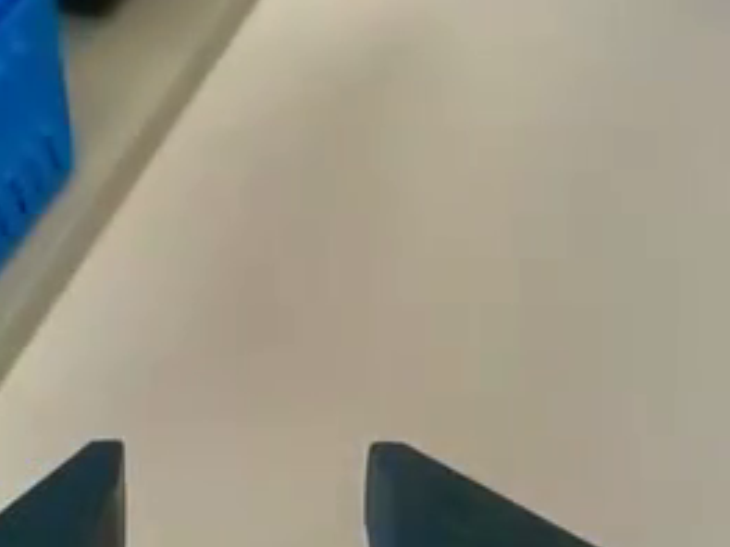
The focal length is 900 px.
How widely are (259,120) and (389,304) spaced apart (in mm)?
122

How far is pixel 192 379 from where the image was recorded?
348 mm

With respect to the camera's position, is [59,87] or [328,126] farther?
[328,126]

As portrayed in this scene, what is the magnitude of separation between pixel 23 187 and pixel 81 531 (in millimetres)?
134

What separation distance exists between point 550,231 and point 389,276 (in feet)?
0.211

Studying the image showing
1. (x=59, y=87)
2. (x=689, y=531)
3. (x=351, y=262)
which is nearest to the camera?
(x=59, y=87)

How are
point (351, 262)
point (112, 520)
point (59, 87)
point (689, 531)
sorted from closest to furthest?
point (112, 520) < point (59, 87) < point (689, 531) < point (351, 262)

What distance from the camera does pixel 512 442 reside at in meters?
0.324

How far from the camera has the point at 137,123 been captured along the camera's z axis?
0.223 metres

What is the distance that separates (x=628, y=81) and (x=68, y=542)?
0.386m

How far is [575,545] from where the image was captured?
3.20 inches

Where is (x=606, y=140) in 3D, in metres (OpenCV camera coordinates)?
(0.095, -0.054, 0.401)

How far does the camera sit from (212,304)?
0.368 m

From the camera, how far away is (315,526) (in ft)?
1.016

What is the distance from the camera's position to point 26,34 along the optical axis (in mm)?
173

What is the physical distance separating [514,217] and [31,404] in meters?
0.208

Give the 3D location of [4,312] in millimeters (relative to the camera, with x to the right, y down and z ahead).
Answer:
(-81, 8, 191)

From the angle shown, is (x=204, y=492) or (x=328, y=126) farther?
(x=328, y=126)

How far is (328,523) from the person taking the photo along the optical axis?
31.0 cm

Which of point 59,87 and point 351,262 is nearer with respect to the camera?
point 59,87

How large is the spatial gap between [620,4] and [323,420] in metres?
0.245

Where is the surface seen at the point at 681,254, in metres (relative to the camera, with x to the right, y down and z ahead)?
(0.113, -0.006, 0.366)

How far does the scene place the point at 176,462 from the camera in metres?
0.327
